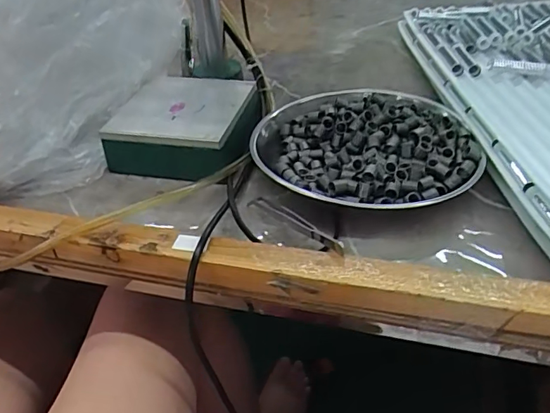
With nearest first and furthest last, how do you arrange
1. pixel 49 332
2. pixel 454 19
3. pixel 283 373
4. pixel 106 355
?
pixel 106 355 < pixel 454 19 < pixel 49 332 < pixel 283 373

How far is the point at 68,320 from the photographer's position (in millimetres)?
712

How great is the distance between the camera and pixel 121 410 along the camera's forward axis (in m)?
0.392

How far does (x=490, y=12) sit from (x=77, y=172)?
52.4cm

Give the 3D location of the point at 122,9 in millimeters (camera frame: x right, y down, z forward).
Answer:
(-166, -216, 546)

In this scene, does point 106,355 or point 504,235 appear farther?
point 106,355

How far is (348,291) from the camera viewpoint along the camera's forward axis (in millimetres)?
341

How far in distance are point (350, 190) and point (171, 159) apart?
0.175 m

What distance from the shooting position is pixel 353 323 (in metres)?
0.386

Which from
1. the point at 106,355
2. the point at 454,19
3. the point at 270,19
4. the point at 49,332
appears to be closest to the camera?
the point at 106,355

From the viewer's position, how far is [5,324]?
67.1 cm

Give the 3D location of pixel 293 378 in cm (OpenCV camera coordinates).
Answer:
(3.5, 33.1, 96.1)

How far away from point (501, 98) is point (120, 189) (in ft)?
1.317

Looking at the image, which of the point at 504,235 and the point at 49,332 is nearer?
the point at 504,235

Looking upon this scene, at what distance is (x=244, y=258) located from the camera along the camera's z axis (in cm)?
36.4

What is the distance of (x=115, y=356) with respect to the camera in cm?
43.8

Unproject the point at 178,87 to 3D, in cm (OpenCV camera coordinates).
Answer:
(-10.3, -12.8, 53.4)

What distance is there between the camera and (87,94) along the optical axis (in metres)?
0.518

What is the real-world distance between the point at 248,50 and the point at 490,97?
26.9cm

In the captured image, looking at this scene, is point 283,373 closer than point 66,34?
No

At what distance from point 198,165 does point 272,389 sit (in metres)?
0.627

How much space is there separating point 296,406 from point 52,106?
70.9 centimetres

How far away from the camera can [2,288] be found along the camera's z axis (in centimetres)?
71.2
